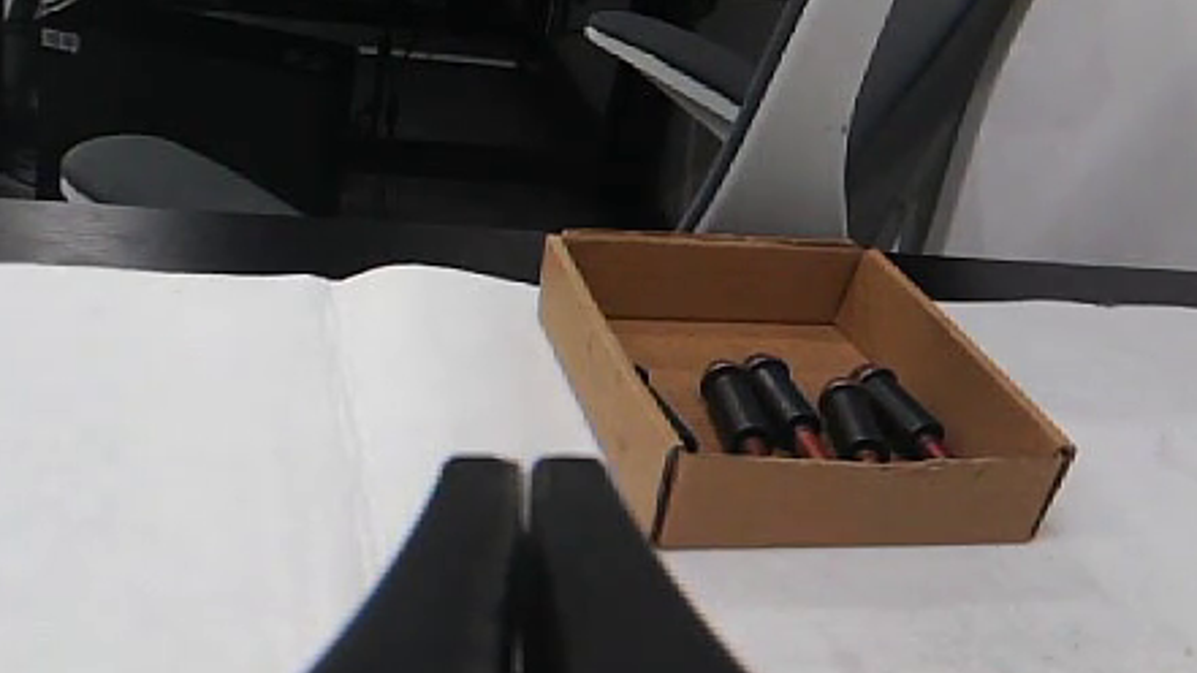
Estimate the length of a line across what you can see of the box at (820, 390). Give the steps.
Real size ≈ 16.6 cm
Endpoints: (576, 390), (1021, 390)
Apparent size = 1021 - 576 = 445 px
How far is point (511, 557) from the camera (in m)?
0.097
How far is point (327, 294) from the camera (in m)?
0.559
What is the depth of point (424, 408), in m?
0.495
